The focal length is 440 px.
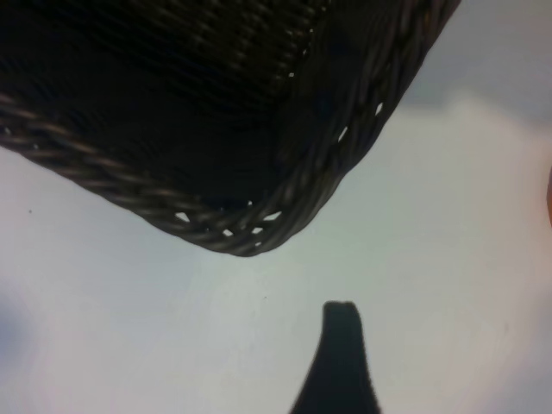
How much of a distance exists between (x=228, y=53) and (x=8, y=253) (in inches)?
8.03

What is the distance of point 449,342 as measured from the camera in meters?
0.28

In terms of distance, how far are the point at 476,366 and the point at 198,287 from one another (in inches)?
7.33

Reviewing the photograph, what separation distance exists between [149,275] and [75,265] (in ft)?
0.17

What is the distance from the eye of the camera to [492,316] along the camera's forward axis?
28.2 centimetres

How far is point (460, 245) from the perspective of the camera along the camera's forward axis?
280 millimetres

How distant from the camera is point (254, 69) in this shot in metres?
0.27

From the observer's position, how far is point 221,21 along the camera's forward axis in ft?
0.87

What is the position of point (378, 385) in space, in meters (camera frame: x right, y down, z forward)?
(0.065, 0.123, 0.291)

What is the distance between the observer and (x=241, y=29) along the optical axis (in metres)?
0.27

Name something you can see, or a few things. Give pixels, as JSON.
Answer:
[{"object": "basket", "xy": [260, 198]}, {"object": "orange", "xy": [549, 197]}]

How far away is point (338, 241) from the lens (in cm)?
28.7

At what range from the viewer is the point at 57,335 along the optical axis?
0.31 m

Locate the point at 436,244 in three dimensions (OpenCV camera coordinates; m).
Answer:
(0.100, 0.030, 0.281)

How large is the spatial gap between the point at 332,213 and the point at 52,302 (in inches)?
7.94
